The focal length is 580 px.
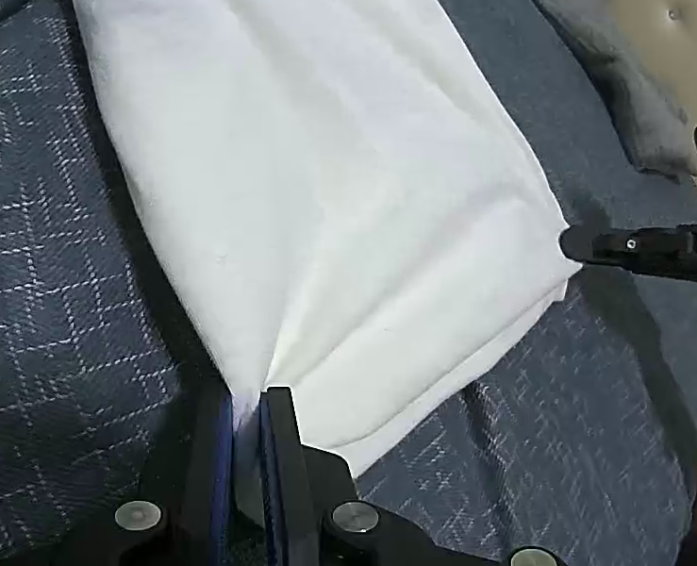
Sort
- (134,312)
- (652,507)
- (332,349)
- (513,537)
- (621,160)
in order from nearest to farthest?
1. (134,312)
2. (332,349)
3. (513,537)
4. (652,507)
5. (621,160)

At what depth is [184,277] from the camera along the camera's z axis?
12.7 centimetres

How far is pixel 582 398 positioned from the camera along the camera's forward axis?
0.937 feet

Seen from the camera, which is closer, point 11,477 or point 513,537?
point 11,477

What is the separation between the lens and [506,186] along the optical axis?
23.7 cm

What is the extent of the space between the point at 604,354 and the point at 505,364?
13.6 centimetres

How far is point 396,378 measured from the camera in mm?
158

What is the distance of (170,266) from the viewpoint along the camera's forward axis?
0.13 metres

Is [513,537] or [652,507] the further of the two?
[652,507]

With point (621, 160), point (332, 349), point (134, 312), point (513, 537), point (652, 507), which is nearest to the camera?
point (134, 312)

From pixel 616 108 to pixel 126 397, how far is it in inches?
25.76

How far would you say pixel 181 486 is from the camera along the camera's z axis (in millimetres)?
83

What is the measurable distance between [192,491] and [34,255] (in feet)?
0.21

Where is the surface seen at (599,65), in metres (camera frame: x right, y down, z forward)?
(0.306, -0.245, 0.608)

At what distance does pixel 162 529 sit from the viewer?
73 millimetres

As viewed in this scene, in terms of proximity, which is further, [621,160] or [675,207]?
[675,207]

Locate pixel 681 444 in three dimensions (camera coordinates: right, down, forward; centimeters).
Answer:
(27.2, 13.0, 39.9)

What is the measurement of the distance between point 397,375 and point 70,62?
12.4 centimetres

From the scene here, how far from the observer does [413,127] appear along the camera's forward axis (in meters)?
0.20

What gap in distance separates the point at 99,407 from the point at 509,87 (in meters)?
0.39

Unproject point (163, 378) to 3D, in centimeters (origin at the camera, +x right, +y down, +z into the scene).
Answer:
(-4.1, 2.2, 12.5)

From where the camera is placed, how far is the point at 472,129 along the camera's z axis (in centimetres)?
23.6
